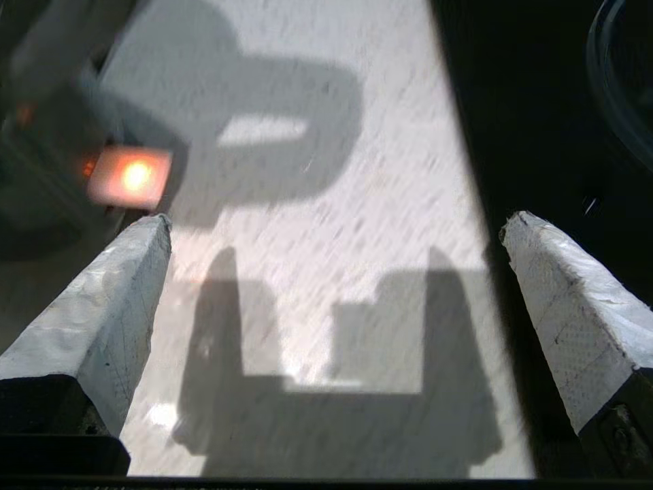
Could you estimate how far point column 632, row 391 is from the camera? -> 7.3 cm.
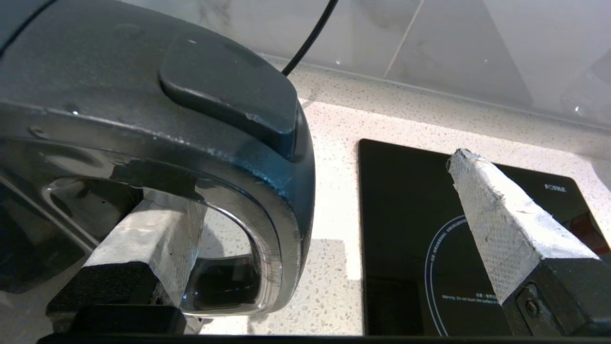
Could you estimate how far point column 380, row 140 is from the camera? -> 39.2 cm.
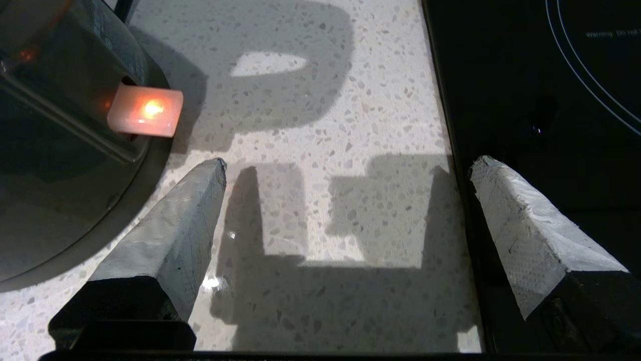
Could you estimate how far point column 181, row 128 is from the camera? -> 15.8 cm.
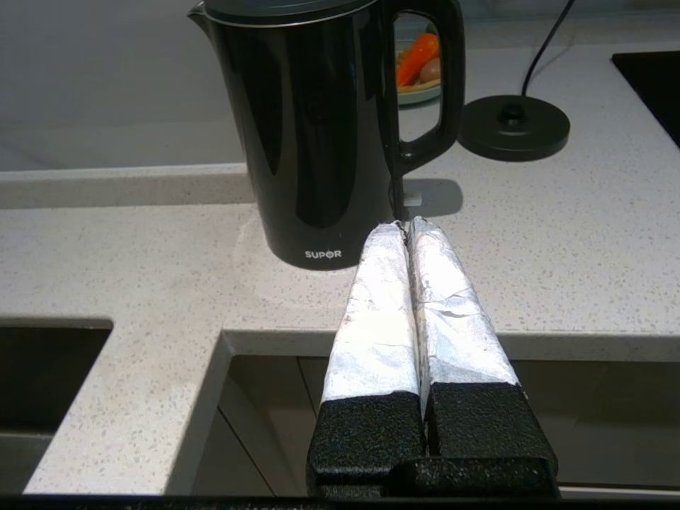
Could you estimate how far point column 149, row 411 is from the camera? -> 35.6 cm.
